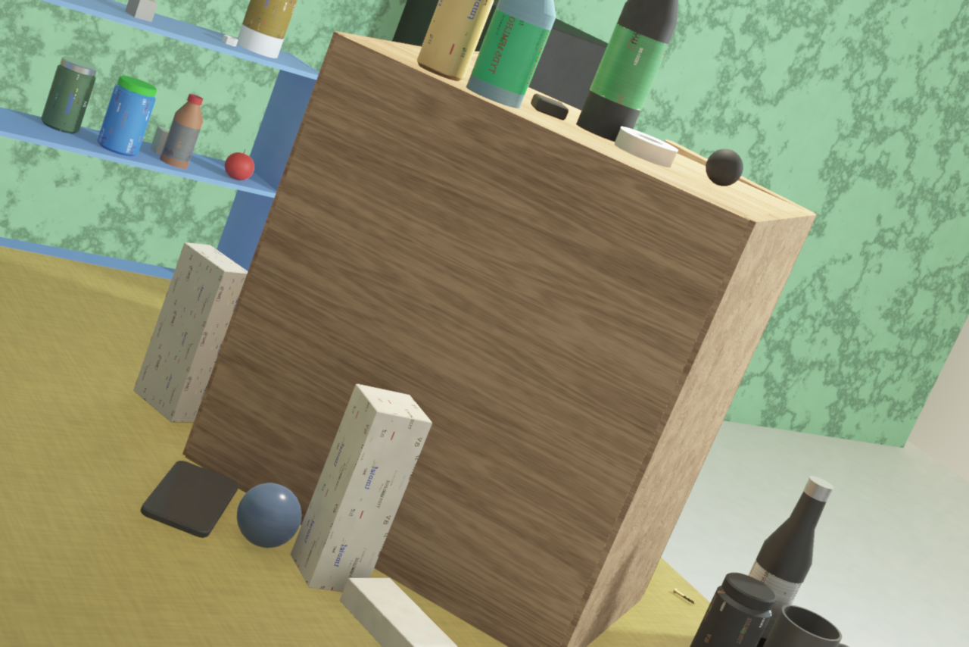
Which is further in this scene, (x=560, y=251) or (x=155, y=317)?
(x=155, y=317)

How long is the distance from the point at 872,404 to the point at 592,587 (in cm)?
520.1

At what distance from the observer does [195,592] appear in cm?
143.2

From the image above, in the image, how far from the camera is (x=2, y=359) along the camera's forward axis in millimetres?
1775

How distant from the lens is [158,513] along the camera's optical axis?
5.042ft

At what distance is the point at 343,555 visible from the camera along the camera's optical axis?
152.8 cm

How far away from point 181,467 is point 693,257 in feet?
2.009

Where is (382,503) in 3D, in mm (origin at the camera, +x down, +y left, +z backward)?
(181, 102, -1523)

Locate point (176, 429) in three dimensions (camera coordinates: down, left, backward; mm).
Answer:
(125, 361, -1775)

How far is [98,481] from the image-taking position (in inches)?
61.87

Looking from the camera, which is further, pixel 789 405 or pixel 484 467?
pixel 789 405

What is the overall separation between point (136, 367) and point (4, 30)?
87.99 inches

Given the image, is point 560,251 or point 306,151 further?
point 306,151

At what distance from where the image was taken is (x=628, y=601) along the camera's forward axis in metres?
1.753

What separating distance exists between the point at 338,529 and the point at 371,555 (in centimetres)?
5.2

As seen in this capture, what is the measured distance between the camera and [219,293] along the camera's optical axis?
1750 millimetres

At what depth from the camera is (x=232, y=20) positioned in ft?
13.676

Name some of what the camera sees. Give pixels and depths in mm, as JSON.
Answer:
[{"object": "ball", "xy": [724, 167], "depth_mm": 1583}, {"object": "box", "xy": [189, 332], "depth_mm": 1774}]
